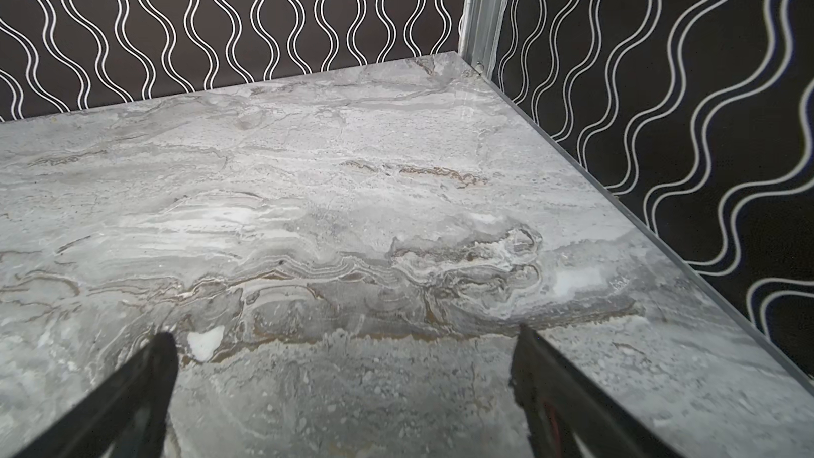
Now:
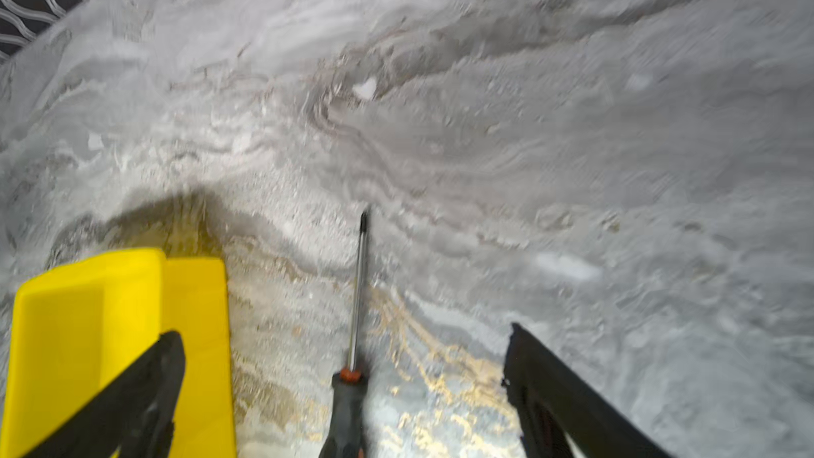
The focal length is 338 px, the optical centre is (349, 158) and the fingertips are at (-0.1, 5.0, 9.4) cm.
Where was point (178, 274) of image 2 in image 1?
out of view
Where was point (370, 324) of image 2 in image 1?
out of view
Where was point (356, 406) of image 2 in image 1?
out of view
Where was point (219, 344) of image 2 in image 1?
out of view
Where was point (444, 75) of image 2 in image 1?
[311, 347]
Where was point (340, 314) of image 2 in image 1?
out of view
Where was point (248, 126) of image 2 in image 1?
[0, 361]
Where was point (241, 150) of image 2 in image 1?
out of view
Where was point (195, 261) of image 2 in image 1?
out of view
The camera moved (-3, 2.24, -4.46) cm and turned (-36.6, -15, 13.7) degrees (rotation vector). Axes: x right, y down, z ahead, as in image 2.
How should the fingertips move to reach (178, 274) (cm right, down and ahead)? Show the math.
Same point in image 1: out of view, so can't triangulate
Depth by eye ≈ 24.9 cm
Right of the camera ≈ -12.6 cm
Down from the camera ≈ 8.0 cm
From the fingertips = (right, down, depth) − fingertips = (-12.6, 8.0, 24.9) − (-0.1, 5.0, 9.4) = (-12.5, 3.0, 15.5) cm
Between the fingers? no
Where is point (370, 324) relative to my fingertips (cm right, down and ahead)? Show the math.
Same point in image 1: out of view, so can't triangulate
Depth by eye ≈ 24.4 cm
Right of the camera ≈ 1.5 cm
Down from the camera ≈ 11.2 cm
From the fingertips = (right, down, depth) − fingertips = (1.5, 11.2, 24.4) − (-0.1, 5.0, 9.4) = (1.6, 6.2, 15.0) cm
Between the fingers? no
